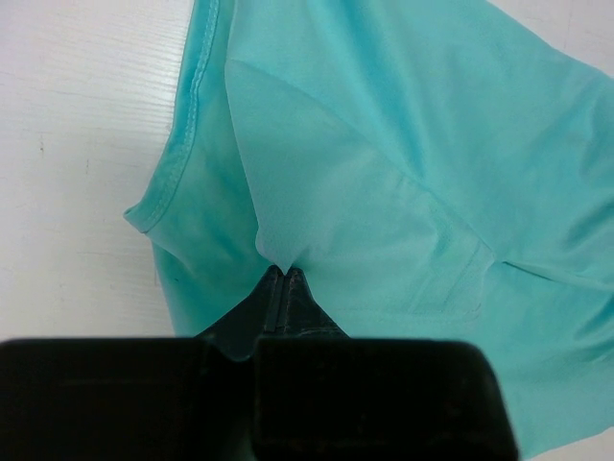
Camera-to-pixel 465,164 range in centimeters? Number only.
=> 24
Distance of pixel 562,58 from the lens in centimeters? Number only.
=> 23
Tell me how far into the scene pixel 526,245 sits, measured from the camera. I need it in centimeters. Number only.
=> 25
